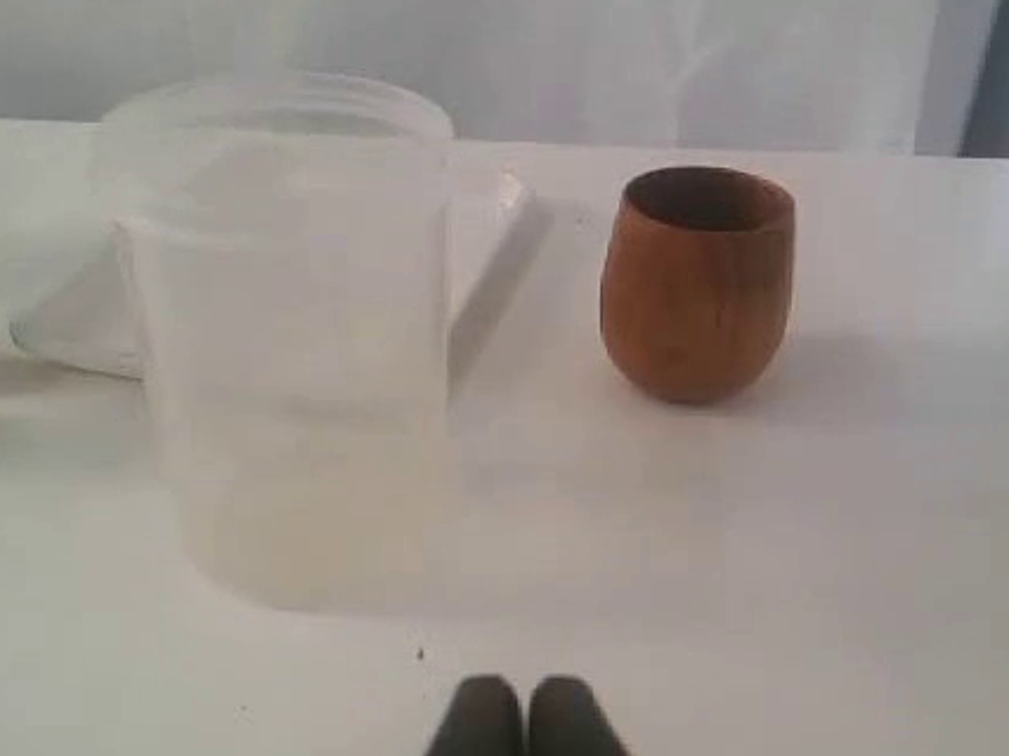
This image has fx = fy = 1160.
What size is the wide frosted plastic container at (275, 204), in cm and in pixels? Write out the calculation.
Physical size ≈ 16.6 cm
Edges: (266, 601), (273, 76)
Size in pixels = √((273 − 266)² + (601 − 76)²) = 525 px
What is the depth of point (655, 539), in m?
0.406
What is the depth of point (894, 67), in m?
0.733
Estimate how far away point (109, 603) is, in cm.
37.2
